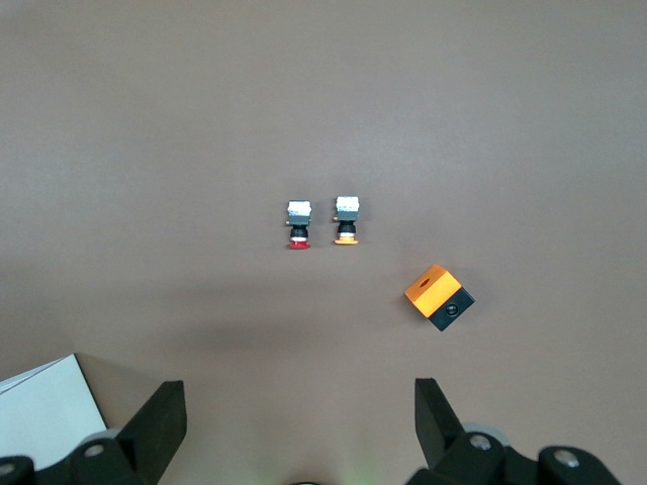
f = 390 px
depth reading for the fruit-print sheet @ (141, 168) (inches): not found
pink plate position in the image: not in frame
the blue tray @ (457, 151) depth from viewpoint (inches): not in frame
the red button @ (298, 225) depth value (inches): 25
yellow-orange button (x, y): (347, 220)
